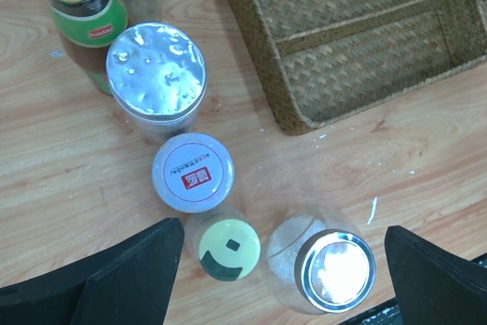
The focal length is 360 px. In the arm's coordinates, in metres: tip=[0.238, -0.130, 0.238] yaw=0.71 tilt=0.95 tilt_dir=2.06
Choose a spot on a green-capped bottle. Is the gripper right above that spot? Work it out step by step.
Green-capped bottle: pixel (229, 247)
Where the gripper would land: (233, 211)
Error right in the image: about -0.004 m
Error up in the image: about -0.025 m
Image right, in the arm's axes = (cos(yaw), sin(yaw)) = (cos(0.71), sin(0.71)) = (0.758, 0.652)
Image up, in the arm's axes = (-sin(yaw), cos(yaw)) = (-0.652, 0.758)
Move = error right * image right + error up * image up = -0.004 * (0.758, 0.652) + (-0.025) * (-0.652, 0.758) = (0.013, -0.022) m
New position = tip + move = (0.238, -0.130) + (0.013, -0.022) = (0.251, -0.152) m
Length of the move = sqrt(0.013^2 + (-0.022)^2) = 0.026 m
Lined up (within 0.02 m)? 0.026 >= 0.02, so no
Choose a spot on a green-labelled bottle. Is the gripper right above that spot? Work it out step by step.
Green-labelled bottle: pixel (85, 19)
Where the gripper would land: (233, 211)
Error right in the image: about -0.094 m
Error up in the image: about 0.107 m
Image right, in the arm's axes = (cos(yaw), sin(yaw)) = (cos(0.71), sin(0.71)) = (0.758, 0.652)
Image up, in the arm's axes = (-sin(yaw), cos(yaw)) = (-0.652, 0.758)
Move = error right * image right + error up * image up = -0.094 * (0.758, 0.652) + 0.107 * (-0.652, 0.758) = (-0.141, 0.020) m
New position = tip + move = (0.238, -0.130) + (-0.141, 0.020) = (0.097, -0.110) m
Length of the move = sqrt((-0.141)^2 + 0.020^2) = 0.142 m
Lined up (within 0.02 m)? 0.142 >= 0.02, so no
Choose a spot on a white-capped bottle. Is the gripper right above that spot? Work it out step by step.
White-capped bottle: pixel (193, 172)
Where the gripper would land: (233, 211)
Error right in the image: about -0.032 m
Error up in the image: about 0.030 m
Image right, in the arm's axes = (cos(yaw), sin(yaw)) = (cos(0.71), sin(0.71)) = (0.758, 0.652)
Image up, in the arm's axes = (-sin(yaw), cos(yaw)) = (-0.652, 0.758)
Move = error right * image right + error up * image up = -0.032 * (0.758, 0.652) + 0.030 * (-0.652, 0.758) = (-0.044, 0.002) m
New position = tip + move = (0.238, -0.130) + (-0.044, 0.002) = (0.194, -0.128) m
Length of the move = sqrt((-0.044)^2 + 0.002^2) = 0.044 m
Lined up (within 0.02 m)? 0.044 >= 0.02, so no
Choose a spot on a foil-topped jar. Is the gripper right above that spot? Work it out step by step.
Foil-topped jar: pixel (157, 68)
Where the gripper would land: (233, 211)
Error right in the image: about -0.057 m
Error up in the image: about 0.087 m
Image right, in the arm's axes = (cos(yaw), sin(yaw)) = (cos(0.71), sin(0.71)) = (0.758, 0.652)
Image up, in the arm's axes = (-sin(yaw), cos(yaw)) = (-0.652, 0.758)
Move = error right * image right + error up * image up = -0.057 * (0.758, 0.652) + 0.087 * (-0.652, 0.758) = (-0.100, 0.029) m
New position = tip + move = (0.238, -0.130) + (-0.100, 0.029) = (0.138, -0.101) m
Length of the move = sqrt((-0.100)^2 + 0.029^2) = 0.104 m
Lined up (within 0.02 m)? 0.104 >= 0.02, so no
